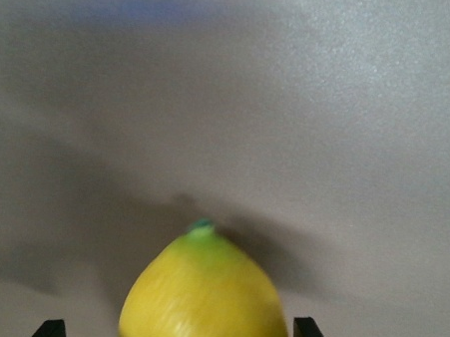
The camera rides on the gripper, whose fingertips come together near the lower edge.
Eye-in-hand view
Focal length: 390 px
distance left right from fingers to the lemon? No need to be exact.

10 millimeters right

